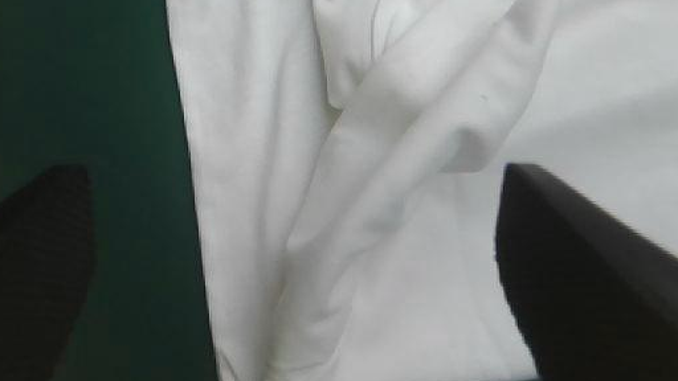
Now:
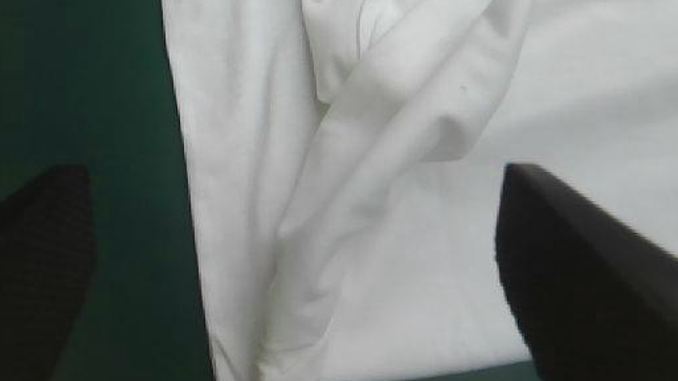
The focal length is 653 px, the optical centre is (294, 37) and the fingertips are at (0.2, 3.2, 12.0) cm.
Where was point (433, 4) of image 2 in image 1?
[452, 5]
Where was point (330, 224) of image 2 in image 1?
[341, 239]
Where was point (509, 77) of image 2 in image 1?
[532, 85]
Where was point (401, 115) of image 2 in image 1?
[418, 125]
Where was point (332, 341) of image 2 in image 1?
[342, 359]
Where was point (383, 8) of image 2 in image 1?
[399, 8]
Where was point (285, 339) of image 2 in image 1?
[294, 358]
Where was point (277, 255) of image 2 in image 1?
[286, 269]
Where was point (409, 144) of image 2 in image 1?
[426, 156]
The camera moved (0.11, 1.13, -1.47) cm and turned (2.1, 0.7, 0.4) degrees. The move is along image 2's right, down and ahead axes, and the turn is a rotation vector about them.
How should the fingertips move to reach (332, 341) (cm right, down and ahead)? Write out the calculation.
In image 1: (342, 359)
Lens distortion: small
Corrected for the turn = (342, 359) rotated by (-2.1, -0.7, -0.4) degrees = (337, 389)
Shift in y = 389 - 341 = 48 px
Pixels from centre = 389 - 37 = 352 px
Depth = (focal length * move down - pixels from centre * move ahead) / shift = (653 * 1.13 - 352 * (-1.47)) / 48 = (737.89 - (-517.44)) / 48 = 1255.33 / 48 = 26.2 cm
Right of the camera = (x - centre x) * depth / focal length = (332 - 294) * 26.2 / 653 = 1.5 cm
Down from the camera = (y - centre y) * depth / focal length = (341 - 37) * 26.2 / 653 = 12.2 cm
Offset = (right, down, depth) - fingertips = (1.5, 12.2, 26.2) - (0.2, 3.2, 12.0) = (1.3, 9.0, 14.2) cm
Would closing now pinch that exact spot? no
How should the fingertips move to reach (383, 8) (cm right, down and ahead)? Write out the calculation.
In image 1: (399, 8)
Lens distortion: small
Corrected for the turn = (399, 8) rotated by (-2.1, -0.7, -0.4) degrees = (391, 31)
Shift in y = 31 - 8 = 23 px
Pixels from centre = 31 - 37 = -6 px
Depth = (focal length * move down - pixels from centre * move ahead) / shift = (653 * 1.13 - (-6) * (-1.47)) / 23 = (737.89 - 8.82) / 23 = 729.07 / 23 = 31.7 cm
Right of the camera = (x - centre x) * depth / focal length = (383 - 294) * 31.7 / 653 = 4.3 cm
Down from the camera = (y - centre y) * depth / focal length = (8 - 37) * 31.7 / 653 = -1.4 cm
Offset = (right, down, depth) - fingertips = (4.3, -1.4, 31.7) - (0.2, 3.2, 12.0) = (4.1, -4.6, 19.7) cm
Would closing now pinch that exact spot? no
